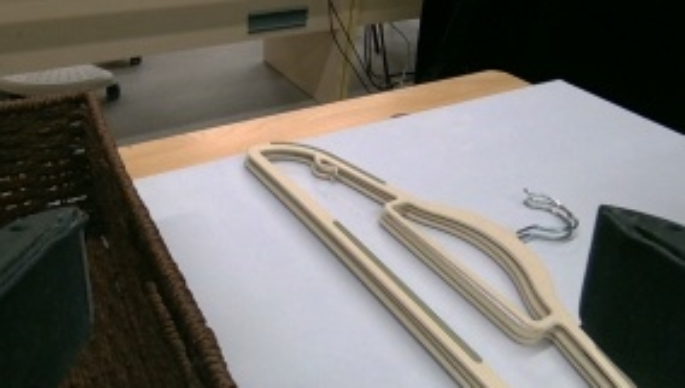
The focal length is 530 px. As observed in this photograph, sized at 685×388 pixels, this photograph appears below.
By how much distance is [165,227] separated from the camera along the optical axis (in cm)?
40.7

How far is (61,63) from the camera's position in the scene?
132.0 centimetres

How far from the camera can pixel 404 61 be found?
2.10 m

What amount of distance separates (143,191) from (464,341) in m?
0.29

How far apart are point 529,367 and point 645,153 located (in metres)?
0.37

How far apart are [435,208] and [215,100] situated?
1.63 meters

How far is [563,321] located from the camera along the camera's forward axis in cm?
36.4

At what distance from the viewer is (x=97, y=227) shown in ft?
1.22

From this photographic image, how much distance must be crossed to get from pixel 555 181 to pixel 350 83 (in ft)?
4.81

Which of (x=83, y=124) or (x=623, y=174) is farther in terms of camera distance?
(x=623, y=174)

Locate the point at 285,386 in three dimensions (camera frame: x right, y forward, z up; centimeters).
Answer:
(-3.4, 30.4, -11.3)

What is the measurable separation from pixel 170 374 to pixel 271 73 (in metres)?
2.06

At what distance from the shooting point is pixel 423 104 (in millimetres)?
694

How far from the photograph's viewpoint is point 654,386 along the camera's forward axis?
0.273 ft

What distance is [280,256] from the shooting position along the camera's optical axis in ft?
1.30

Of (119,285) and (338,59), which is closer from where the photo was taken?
(119,285)

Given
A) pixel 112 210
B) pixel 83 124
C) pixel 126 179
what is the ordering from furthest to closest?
1. pixel 83 124
2. pixel 112 210
3. pixel 126 179

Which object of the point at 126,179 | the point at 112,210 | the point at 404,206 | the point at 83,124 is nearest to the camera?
the point at 126,179

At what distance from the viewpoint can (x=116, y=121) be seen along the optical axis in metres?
1.73

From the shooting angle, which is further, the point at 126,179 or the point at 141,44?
the point at 141,44

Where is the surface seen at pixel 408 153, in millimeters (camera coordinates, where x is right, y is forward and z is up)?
(66, 549, 42)

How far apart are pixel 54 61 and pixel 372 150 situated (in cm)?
114.4

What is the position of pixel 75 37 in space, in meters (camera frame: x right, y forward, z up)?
(-0.705, 1.309, 0.416)
